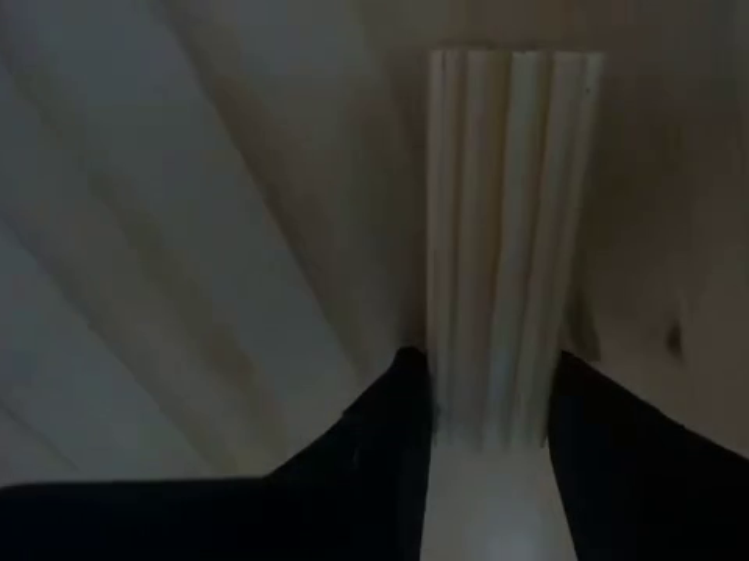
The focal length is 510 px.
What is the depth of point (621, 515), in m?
0.067
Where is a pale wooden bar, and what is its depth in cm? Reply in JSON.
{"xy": [511, 234], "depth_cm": 8.8}
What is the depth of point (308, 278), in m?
0.104
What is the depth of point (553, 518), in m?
0.146
